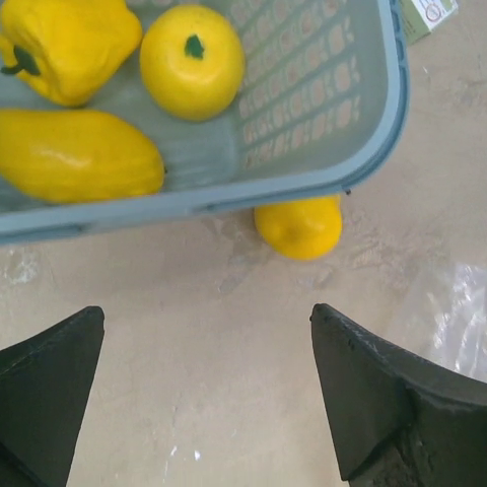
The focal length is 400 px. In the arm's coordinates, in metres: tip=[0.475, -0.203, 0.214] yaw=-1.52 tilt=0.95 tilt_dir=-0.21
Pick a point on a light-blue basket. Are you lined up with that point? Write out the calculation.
Light-blue basket: pixel (315, 121)
Spot straight below the gripper: (138, 293)
Gap right in the image ≈ 0.095 m
Gap up in the image ≈ 0.113 m
Image right, in the arm's axes = (cos(yaw), sin(yaw)) = (cos(-1.52), sin(-1.52)) = (0.051, -0.999)
Image up, in the arm's axes = (-sin(yaw), cos(yaw)) = (0.999, 0.051)
Move = gap right × image right + gap up × image up = 0.095 × (0.051, -0.999) + 0.113 × (0.999, 0.051) = (0.118, -0.089) m
Goal = tip + move = (0.475, -0.203) + (0.118, -0.089) = (0.593, -0.292) m
Distance to move = √(0.118² + (-0.089)²) = 0.148 m
Lined up (within 0.02 m)? 0.148 ≥ 0.02, so no
